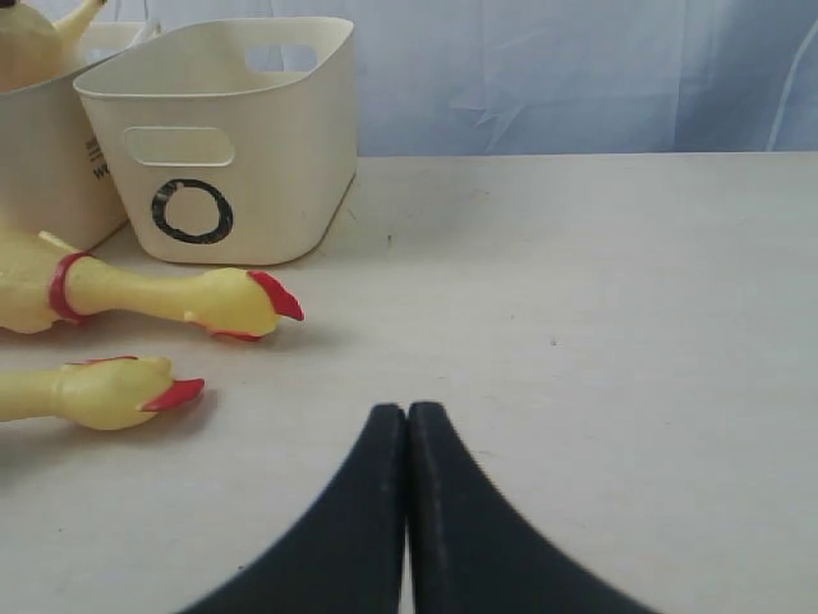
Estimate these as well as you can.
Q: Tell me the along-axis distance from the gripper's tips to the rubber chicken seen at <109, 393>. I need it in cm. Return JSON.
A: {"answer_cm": 20}
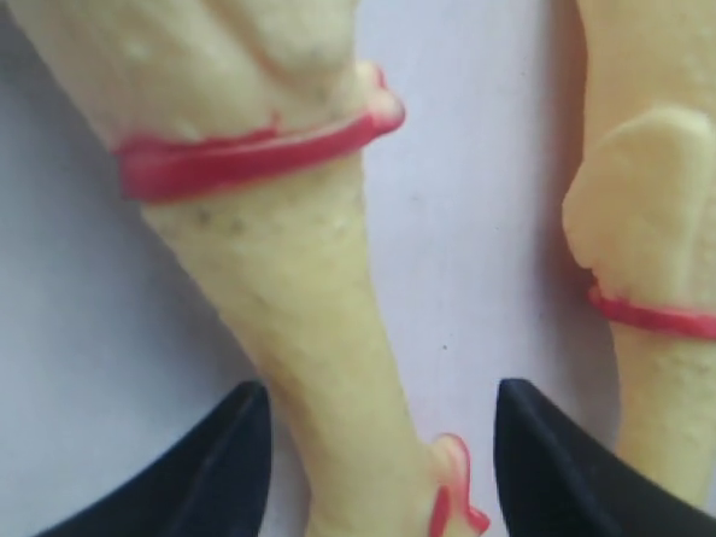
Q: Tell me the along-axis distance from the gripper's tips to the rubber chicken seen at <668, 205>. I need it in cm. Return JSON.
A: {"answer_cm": 4}
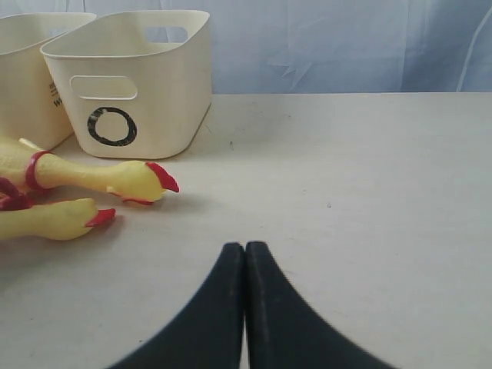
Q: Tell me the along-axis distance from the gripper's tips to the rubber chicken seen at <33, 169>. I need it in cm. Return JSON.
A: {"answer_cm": 29}
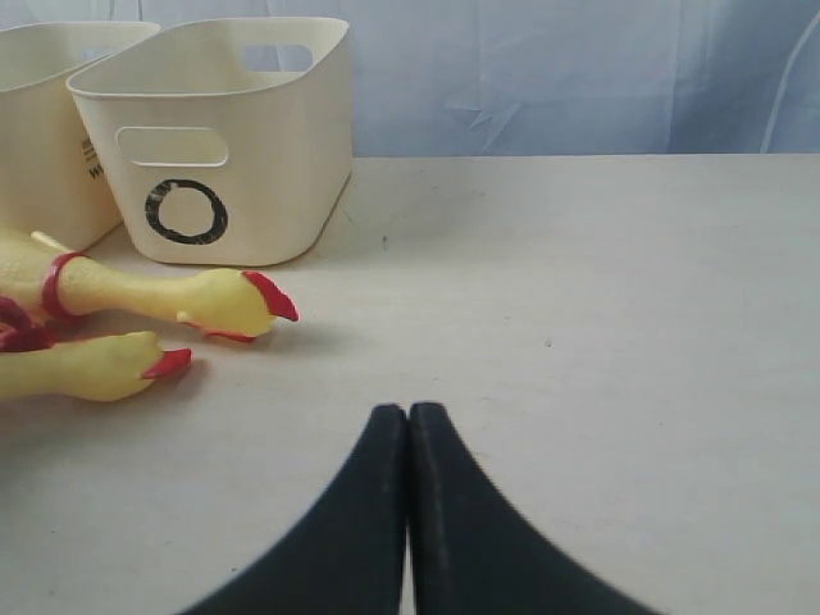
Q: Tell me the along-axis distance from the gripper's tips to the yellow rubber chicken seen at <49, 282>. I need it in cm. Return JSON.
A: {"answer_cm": 29}
